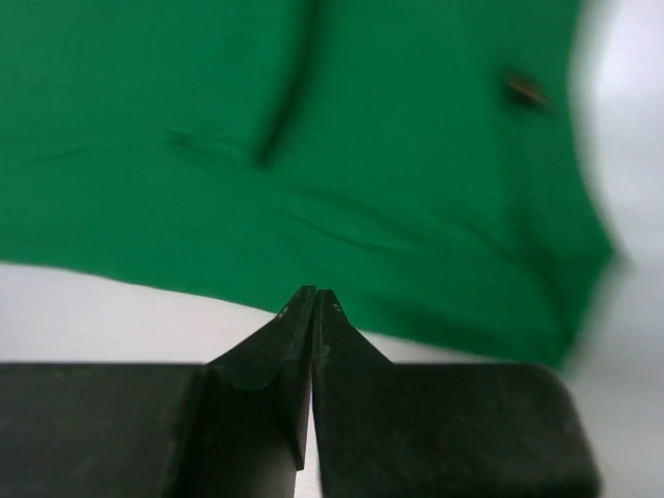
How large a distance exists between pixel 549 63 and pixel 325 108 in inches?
4.02

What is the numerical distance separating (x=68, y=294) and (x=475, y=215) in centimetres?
33.4

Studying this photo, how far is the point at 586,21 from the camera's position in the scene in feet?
0.507

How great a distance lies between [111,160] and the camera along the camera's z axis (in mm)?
287

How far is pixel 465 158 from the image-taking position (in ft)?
0.600

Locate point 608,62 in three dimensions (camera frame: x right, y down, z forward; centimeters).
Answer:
(10.6, -7.4, 15.5)

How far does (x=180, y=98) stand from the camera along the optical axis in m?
0.249

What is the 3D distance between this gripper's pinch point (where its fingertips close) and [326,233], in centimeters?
7.7

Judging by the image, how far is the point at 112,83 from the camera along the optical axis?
27.3 cm

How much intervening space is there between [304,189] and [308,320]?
0.122 metres

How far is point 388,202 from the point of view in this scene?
20.2cm

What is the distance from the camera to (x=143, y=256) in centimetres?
29.1

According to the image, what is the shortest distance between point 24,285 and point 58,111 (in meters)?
0.173

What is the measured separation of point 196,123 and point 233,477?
0.232 m

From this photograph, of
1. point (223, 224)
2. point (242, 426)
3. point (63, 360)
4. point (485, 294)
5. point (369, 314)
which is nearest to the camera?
point (242, 426)

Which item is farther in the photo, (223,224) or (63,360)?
(63,360)

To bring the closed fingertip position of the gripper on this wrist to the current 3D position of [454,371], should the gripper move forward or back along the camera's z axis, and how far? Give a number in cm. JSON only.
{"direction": "back", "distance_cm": 11.4}

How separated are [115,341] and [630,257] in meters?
0.346

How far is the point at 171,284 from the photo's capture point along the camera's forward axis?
28.4 cm

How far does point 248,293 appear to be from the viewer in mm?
254

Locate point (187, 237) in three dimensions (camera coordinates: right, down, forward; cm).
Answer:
(-9.6, -1.2, 26.8)

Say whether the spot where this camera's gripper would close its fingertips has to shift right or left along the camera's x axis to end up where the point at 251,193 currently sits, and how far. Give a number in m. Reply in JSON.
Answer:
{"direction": "left", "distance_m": 0.041}

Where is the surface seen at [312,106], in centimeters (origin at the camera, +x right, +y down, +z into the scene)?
(-1.0, -7.8, 21.1)

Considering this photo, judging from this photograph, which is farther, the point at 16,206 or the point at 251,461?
the point at 16,206

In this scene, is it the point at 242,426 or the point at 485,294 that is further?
the point at 485,294

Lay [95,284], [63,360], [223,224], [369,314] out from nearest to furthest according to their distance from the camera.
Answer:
1. [369,314]
2. [223,224]
3. [95,284]
4. [63,360]

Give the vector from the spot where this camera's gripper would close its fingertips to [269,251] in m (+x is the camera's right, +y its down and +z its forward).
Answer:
(-0.031, -0.019, 0.091)
